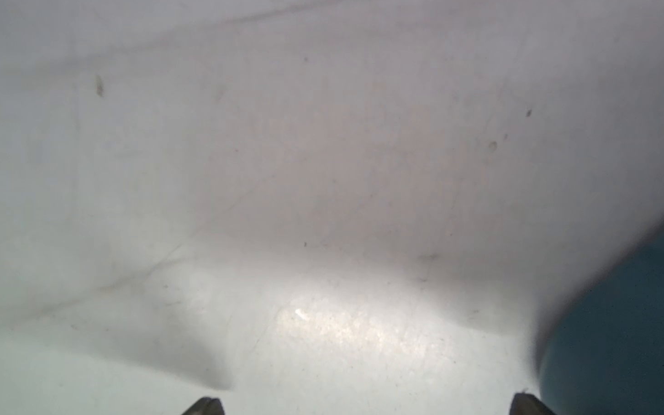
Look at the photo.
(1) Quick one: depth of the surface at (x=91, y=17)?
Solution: ~0.070 m
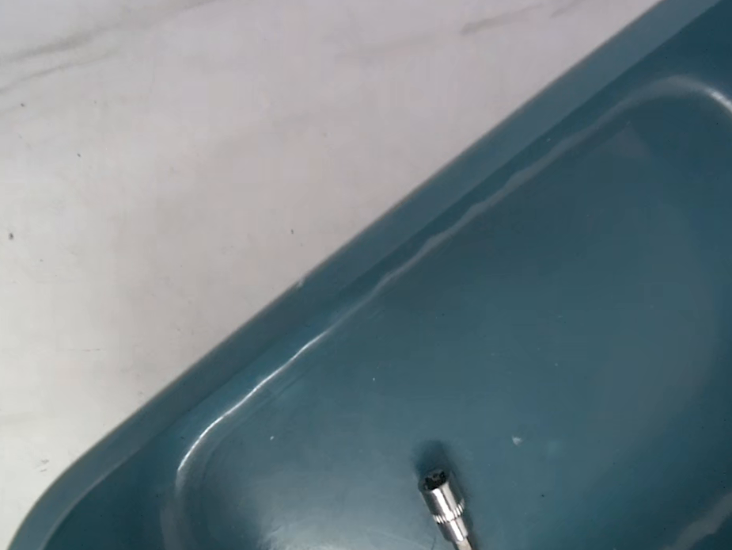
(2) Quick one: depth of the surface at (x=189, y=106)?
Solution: ~0.149 m
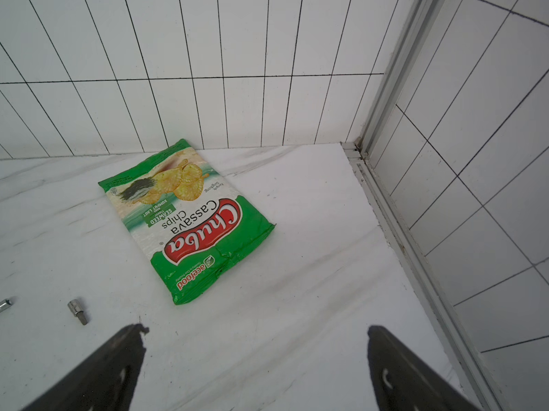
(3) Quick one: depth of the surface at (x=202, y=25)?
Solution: ~0.361 m
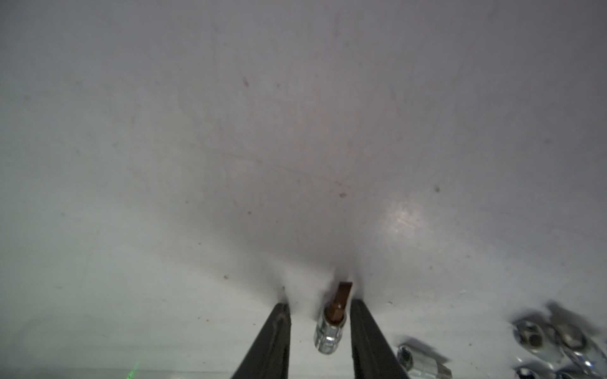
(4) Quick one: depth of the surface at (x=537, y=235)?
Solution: ~0.069 m
